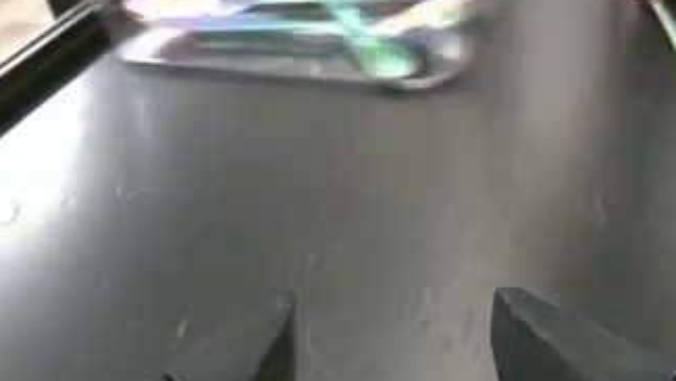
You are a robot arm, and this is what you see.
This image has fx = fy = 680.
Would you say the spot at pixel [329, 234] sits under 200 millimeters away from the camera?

no

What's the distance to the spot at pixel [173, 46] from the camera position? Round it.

44 centimeters

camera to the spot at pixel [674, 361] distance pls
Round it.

21 centimeters

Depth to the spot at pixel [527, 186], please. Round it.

28 centimeters

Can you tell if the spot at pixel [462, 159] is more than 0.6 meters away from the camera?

no

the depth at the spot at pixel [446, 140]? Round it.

32 centimeters

